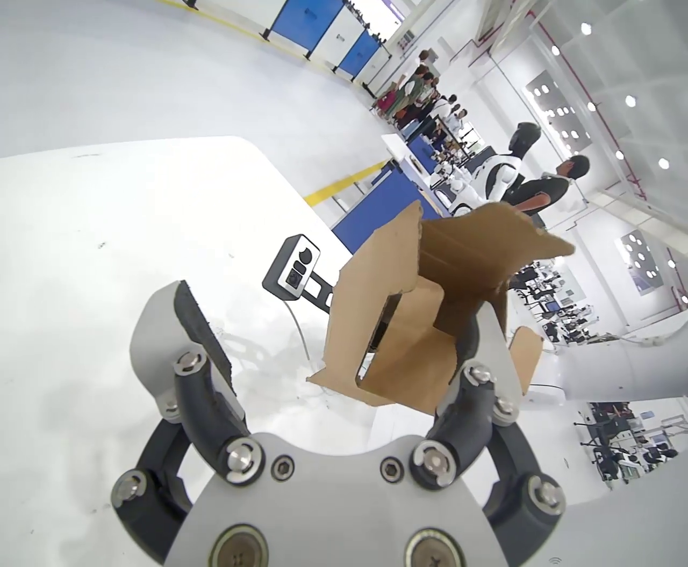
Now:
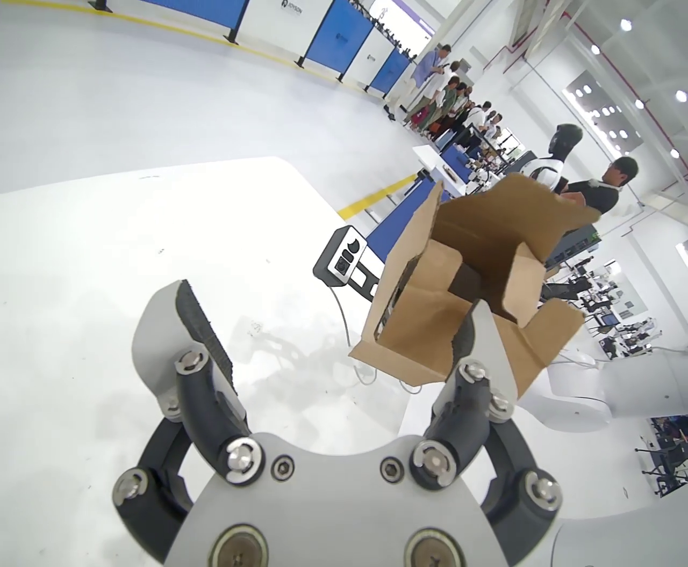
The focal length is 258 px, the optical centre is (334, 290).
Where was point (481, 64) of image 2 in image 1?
[448, 55]
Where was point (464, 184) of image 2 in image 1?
[428, 175]
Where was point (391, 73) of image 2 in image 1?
[359, 56]
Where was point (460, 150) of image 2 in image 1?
[426, 141]
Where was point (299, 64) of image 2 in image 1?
[264, 37]
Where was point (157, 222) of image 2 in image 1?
[95, 208]
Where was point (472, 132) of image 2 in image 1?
[438, 124]
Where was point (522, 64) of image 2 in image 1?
[487, 59]
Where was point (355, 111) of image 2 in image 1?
[322, 92]
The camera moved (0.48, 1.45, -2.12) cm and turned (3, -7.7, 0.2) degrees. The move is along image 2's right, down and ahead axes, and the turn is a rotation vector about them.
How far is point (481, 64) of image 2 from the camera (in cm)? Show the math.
Match in image 1: (448, 55)
Lens distortion: too large to triangulate
Depth by eye ≈ 522.9 cm
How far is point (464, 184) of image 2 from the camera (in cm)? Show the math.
Match in image 1: (428, 175)
Lens distortion: small
Corrected for the turn = (428, 175) rotated by (-3, 7.7, -0.2) degrees = (466, 184)
Disparity in x = 466 - 464 = 2 px, too small to triangulate
Depth by eye ≈ 232.1 cm
